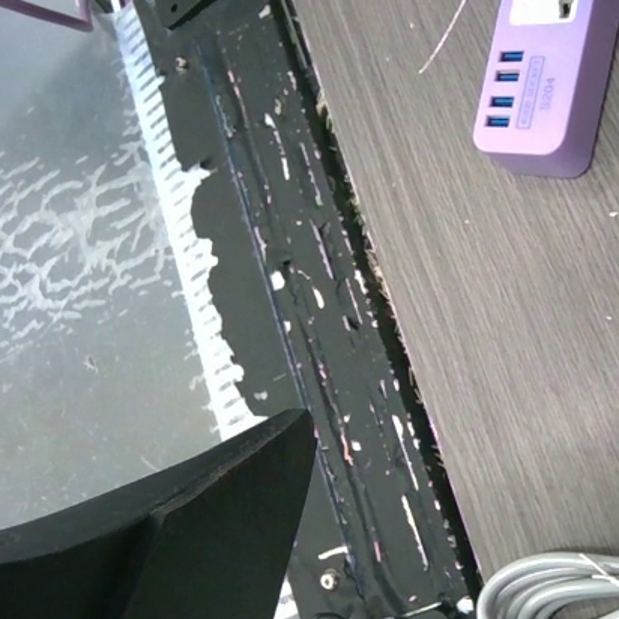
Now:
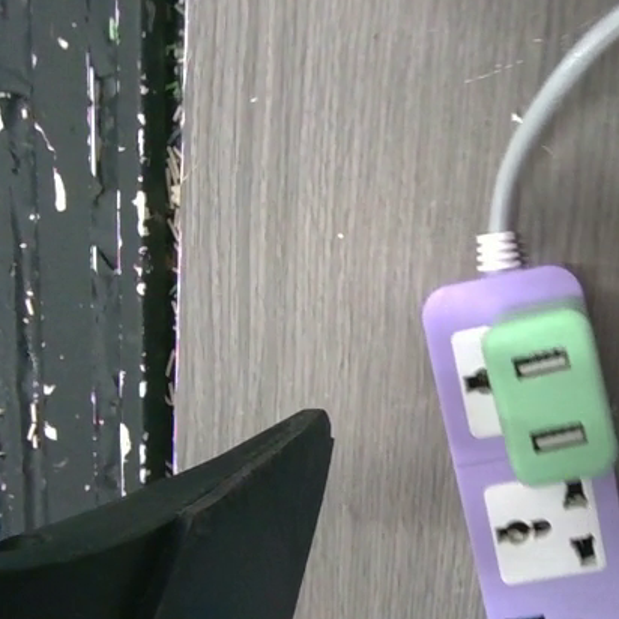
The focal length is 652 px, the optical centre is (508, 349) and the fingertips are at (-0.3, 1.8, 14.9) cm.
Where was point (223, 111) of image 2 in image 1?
[382, 201]
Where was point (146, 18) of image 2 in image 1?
[331, 185]
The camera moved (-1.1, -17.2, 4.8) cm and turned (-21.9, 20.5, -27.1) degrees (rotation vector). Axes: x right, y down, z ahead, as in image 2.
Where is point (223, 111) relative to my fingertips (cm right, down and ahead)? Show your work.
Match in image 1: (382, 201)
Lens distortion: small
With the camera's turn undone = (382, 201) rotated by (21.9, -20.5, 27.1) degrees = (249, -270)
Shift in y = -270 - 111 = -381 px
Pixels from centre = -270 - 349 = -619 px
Depth = (focal length * move down - pixels from centre * move ahead) / shift = (652 * (-17.2) - (-619) * 4.8) / (-381) = (-11214.4 - (-2971.2)) / (-381) = -8243.2 / (-381) = 21.6 cm
Right of the camera ≈ -9.6 cm
Down from the camera ≈ -7.9 cm
From the fingertips = (right, down, depth) - fingertips = (-9.6, -7.9, 21.6) - (-0.3, 1.8, 14.9) = (-9.3, -9.7, 6.7) cm
Is that point where the fingertips would close? no
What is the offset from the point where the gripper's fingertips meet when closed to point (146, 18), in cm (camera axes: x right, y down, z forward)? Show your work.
Match in image 1: (331, 185)
Lens distortion: small
With the camera's turn undone = (331, 185) rotated by (21.9, -20.5, 27.1) degrees = (184, -352)
Shift in y = -352 - 18 = -370 px
Pixels from centre = -352 - 349 = -701 px
Depth = (focal length * move down - pixels from centre * move ahead) / shift = (652 * (-17.2) - (-701) * 4.8) / (-370) = (-11214.4 - (-3364.8)) / (-370) = -7849.6 / (-370) = 21.2 cm
Right of the camera ≈ -12.0 cm
Down from the camera ≈ -10.9 cm
From the fingertips = (right, down, depth) - fingertips = (-12.0, -10.9, 21.2) - (-0.3, 1.8, 14.9) = (-11.7, -12.7, 6.3) cm
Is that point where the fingertips would close? no
